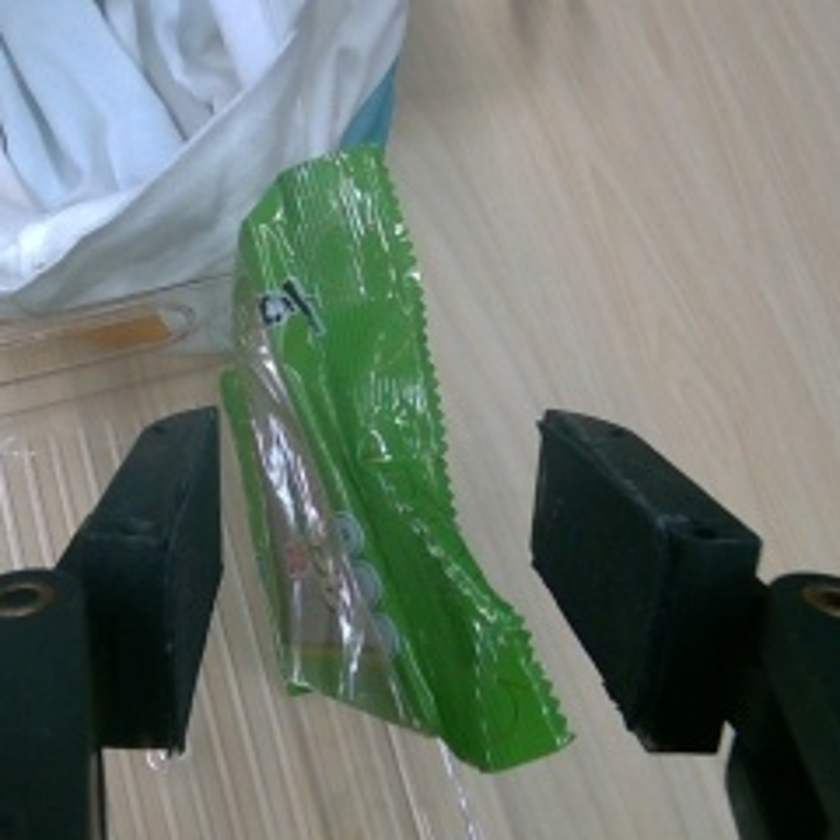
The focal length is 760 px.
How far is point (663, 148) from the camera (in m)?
0.33
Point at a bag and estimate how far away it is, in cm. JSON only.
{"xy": [22, 148], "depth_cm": 28.2}
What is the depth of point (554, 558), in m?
0.10
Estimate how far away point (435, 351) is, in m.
0.30
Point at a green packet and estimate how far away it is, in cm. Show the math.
Position in the image: (400, 638)
Opposite edges: (263, 199), (436, 732)
Size in the image = √((436 − 263)² + (732 − 199)²) = 560 px
True size ≈ 10.4 cm
Distance from the camera = focal length × true size ÷ size in the image = 760 × 10.4 ÷ 560 = 14.1 cm
